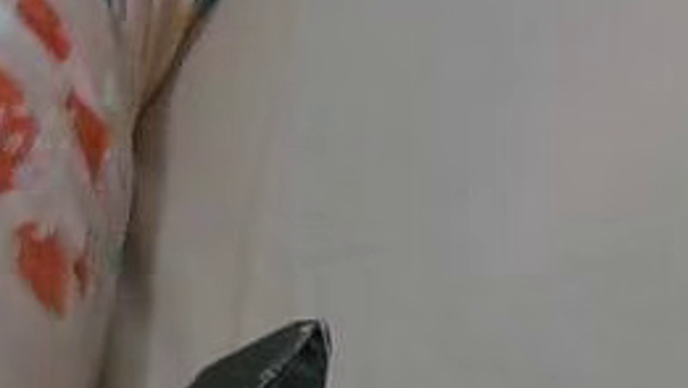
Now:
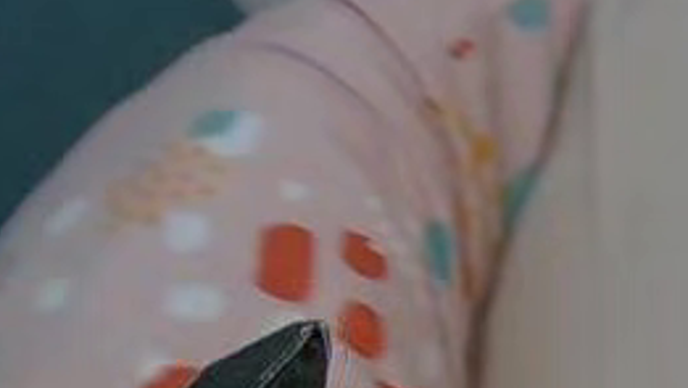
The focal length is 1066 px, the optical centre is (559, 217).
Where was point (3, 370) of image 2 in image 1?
out of view
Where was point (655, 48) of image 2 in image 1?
out of view
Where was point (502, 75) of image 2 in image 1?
out of view
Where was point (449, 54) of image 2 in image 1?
out of view
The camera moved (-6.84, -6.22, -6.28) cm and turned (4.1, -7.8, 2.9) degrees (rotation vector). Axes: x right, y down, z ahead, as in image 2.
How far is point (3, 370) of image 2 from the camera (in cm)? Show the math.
Same point in image 1: out of view, so can't triangulate
Depth: about 38.0 cm
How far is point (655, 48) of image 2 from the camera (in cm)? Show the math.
Same point in image 1: out of view, so can't triangulate
Depth: about 60.2 cm
